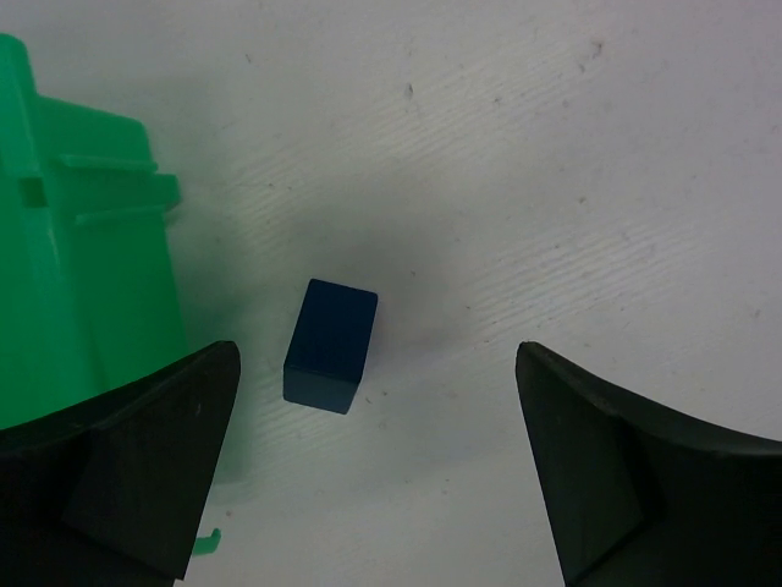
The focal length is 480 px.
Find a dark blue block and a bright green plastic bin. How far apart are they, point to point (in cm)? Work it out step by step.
Dark blue block: pixel (326, 354), depth: about 18.0 cm
Bright green plastic bin: pixel (91, 321), depth: about 12.7 cm
Gap across the image: about 5.8 cm
Depth gap = 18.0 - 12.7 = 5.3 cm
Distance = sqrt(gap across the image^2 + depth gap^2) = sqrt(5.8^2 + 5.3^2) = 7.9 cm
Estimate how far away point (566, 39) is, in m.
0.18
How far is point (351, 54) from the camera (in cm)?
17.7
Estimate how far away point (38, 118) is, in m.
0.12
